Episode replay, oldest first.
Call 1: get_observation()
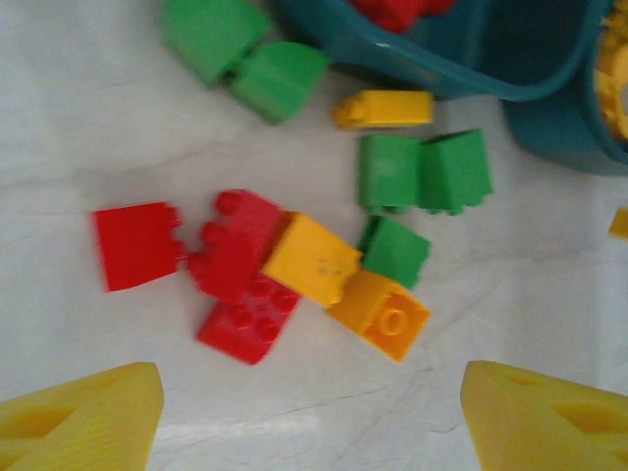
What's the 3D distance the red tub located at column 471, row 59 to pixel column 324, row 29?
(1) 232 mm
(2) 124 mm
2

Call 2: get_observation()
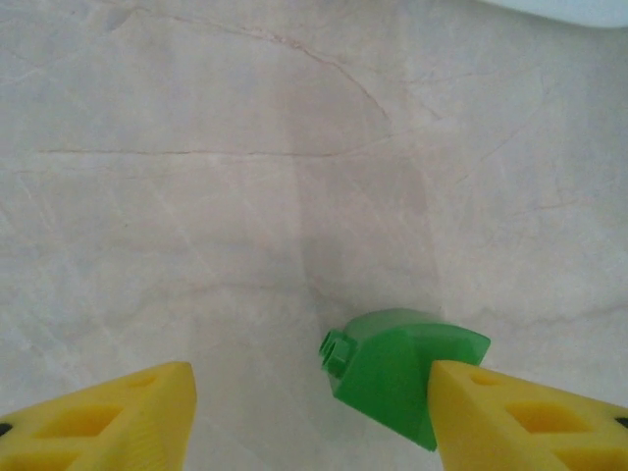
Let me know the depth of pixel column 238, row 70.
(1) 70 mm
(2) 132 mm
2

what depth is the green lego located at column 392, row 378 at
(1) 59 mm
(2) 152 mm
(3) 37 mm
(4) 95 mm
4

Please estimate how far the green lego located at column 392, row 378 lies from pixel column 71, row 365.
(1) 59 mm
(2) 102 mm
2

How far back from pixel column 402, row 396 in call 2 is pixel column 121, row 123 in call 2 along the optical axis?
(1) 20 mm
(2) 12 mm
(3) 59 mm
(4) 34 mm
4

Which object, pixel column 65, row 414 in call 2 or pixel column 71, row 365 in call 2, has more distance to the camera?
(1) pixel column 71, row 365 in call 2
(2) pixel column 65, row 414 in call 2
1

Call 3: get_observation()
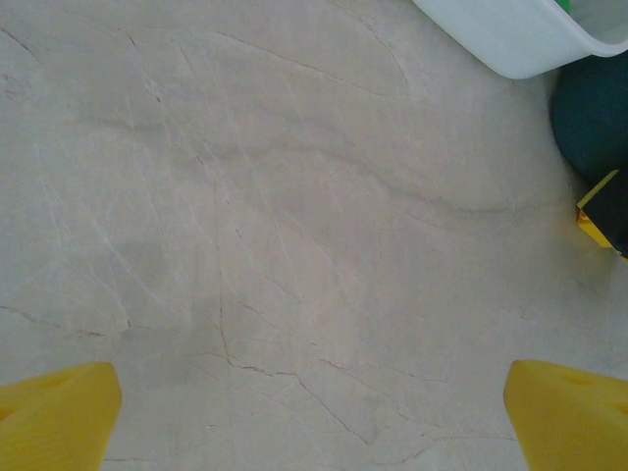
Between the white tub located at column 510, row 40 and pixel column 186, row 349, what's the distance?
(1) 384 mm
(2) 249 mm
2

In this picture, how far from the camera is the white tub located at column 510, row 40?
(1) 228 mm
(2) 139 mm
1

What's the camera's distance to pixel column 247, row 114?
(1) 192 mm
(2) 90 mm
1

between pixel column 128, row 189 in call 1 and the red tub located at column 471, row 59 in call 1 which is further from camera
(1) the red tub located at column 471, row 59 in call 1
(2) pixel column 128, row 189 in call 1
1

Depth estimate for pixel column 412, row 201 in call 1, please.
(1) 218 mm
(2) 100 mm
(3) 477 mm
1

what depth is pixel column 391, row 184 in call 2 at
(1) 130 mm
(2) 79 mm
1

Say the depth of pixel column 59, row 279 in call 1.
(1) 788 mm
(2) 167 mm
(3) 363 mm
2

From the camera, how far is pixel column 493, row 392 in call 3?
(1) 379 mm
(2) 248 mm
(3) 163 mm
2

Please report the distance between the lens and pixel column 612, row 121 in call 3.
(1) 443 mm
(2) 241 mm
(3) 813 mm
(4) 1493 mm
2

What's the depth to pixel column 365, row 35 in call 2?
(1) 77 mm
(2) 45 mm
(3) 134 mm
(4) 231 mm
3

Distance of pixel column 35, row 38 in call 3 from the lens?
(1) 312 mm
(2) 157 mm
2

